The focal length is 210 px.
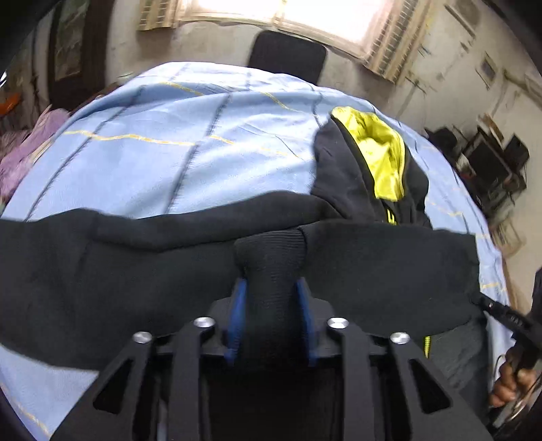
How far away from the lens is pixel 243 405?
0.281 feet

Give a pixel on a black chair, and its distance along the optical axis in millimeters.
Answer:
[288, 54], 868 millimeters

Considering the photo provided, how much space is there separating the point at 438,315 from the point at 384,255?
0.290 feet

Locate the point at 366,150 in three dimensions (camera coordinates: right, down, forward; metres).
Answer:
(0.126, -0.107, 0.244)

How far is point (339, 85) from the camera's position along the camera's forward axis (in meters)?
1.033

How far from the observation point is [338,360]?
0.062 m

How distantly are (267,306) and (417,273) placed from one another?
147 mm

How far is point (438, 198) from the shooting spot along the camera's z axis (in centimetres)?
32.0

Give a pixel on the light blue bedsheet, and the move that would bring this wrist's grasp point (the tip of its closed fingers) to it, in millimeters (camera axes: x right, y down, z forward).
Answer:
(169, 152), offset (-108, -116, 59)

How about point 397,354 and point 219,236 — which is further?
point 219,236

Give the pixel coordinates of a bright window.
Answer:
[305,13]

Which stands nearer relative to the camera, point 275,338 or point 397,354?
point 397,354

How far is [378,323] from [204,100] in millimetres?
335

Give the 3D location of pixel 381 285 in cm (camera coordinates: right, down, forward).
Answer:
(8.8, 4.4, 14.6)

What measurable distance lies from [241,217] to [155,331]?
9.9 centimetres

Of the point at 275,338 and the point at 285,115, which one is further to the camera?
the point at 285,115

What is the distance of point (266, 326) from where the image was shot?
0.371 ft

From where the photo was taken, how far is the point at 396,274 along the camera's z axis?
0.155 m

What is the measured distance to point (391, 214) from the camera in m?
0.201

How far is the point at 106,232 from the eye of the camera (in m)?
0.110

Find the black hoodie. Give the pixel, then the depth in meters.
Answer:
(152,267), 0.115 meters
